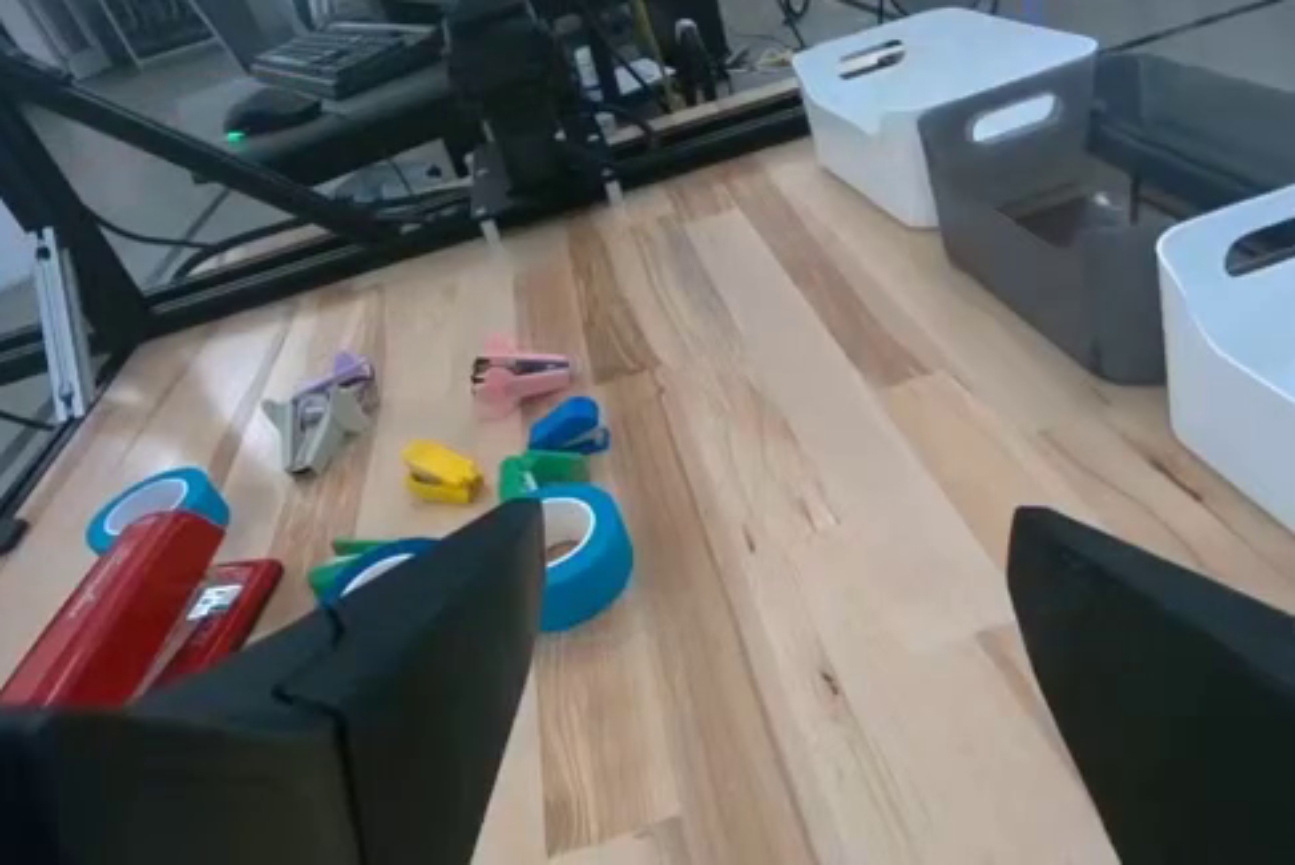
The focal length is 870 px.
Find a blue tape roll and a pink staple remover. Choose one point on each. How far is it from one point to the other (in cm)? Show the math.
Blue tape roll: at (586, 576), depth ~ 33.5 cm
Pink staple remover: at (517, 376), depth ~ 49.3 cm
Gap in the image plane ~ 9.9 cm
Depth gap = 49.3 - 33.5 = 15.8 cm
Straight-line distance = sqrt(gap in the image plane**2 + depth gap**2) = sqrt(9.9**2 + 15.8**2) = 18.6 cm
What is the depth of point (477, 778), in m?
0.084
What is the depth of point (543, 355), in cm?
50.2
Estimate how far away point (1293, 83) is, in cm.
259.3
